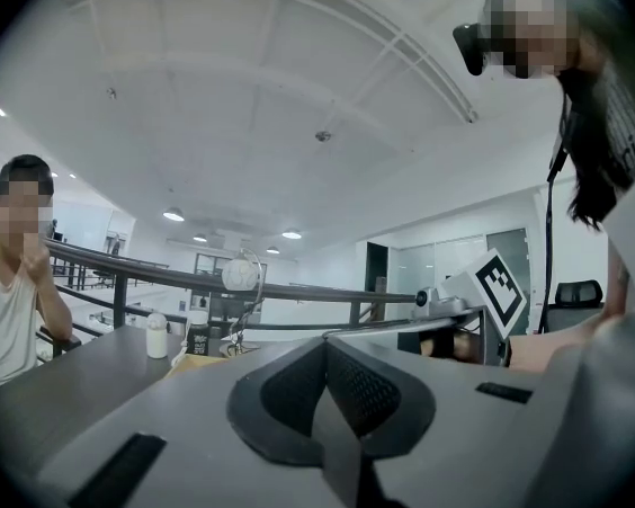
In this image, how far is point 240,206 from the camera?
4.560 metres

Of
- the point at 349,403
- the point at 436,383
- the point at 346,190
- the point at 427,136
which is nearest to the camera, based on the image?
the point at 436,383

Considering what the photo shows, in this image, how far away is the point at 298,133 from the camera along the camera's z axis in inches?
102.72

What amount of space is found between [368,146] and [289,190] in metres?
2.108

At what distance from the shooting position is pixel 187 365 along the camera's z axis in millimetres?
317

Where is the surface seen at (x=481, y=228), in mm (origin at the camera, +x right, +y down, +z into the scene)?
(3819, -617, 2977)

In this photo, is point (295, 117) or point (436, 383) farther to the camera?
point (295, 117)

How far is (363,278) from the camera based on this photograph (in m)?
4.398

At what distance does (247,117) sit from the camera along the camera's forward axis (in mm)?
2268

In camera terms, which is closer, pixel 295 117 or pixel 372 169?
pixel 295 117

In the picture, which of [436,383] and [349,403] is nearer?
[436,383]

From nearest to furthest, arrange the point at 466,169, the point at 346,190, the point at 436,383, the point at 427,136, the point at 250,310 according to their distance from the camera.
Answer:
the point at 436,383 → the point at 250,310 → the point at 466,169 → the point at 427,136 → the point at 346,190

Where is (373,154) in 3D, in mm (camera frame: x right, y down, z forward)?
(1070, -1948, 2946)

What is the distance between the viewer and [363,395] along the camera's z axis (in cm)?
7.0

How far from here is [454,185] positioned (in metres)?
2.127

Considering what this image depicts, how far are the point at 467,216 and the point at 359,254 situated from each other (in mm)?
2972

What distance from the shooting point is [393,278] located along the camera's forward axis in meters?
4.800

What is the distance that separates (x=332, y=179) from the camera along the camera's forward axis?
3.691 m

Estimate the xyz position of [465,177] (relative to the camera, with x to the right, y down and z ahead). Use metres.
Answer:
(2.263, -1.196, 1.957)

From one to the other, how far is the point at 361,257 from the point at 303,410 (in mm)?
4607

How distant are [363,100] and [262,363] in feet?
10.072

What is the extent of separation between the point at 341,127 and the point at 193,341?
10.653 feet

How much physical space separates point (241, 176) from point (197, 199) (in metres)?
1.768
